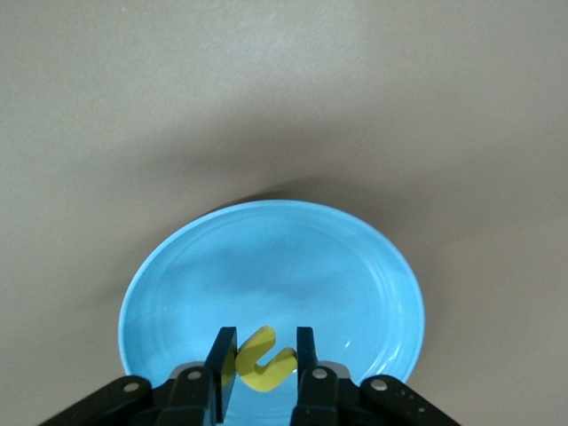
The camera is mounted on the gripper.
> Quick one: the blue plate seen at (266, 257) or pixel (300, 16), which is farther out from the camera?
blue plate seen at (266, 257)
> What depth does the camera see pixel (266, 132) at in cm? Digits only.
20.8
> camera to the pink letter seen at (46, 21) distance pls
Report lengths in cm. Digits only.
No pink letter in this image.
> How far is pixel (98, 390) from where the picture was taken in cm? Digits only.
10.8
